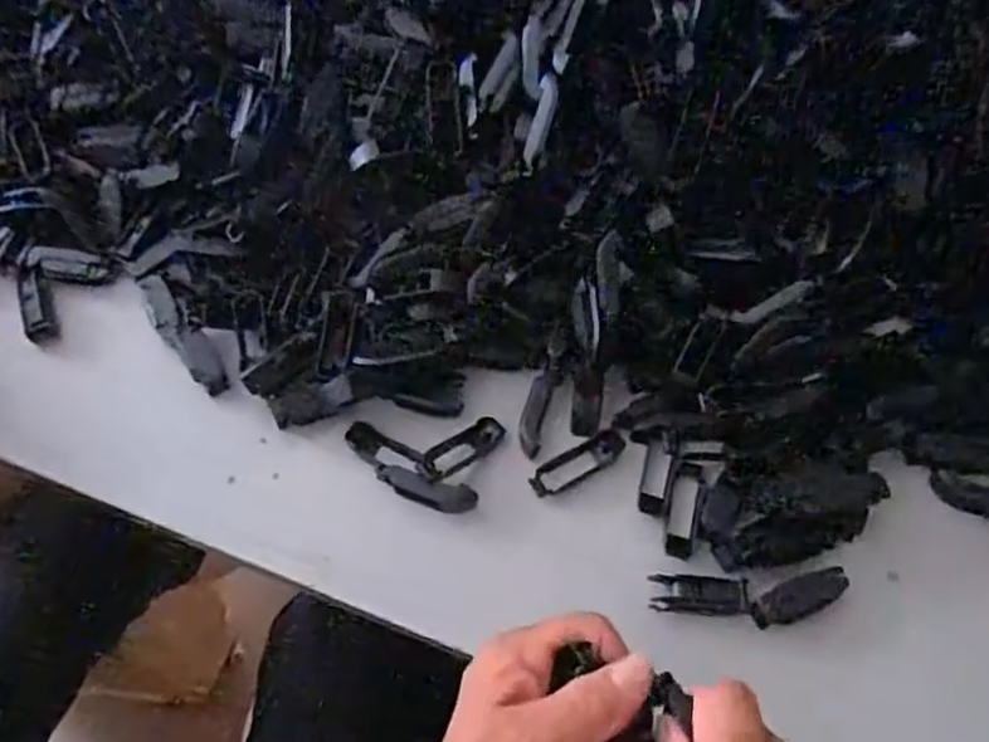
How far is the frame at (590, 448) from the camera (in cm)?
42.8
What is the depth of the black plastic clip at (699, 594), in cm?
39.1
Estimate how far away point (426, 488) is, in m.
0.411
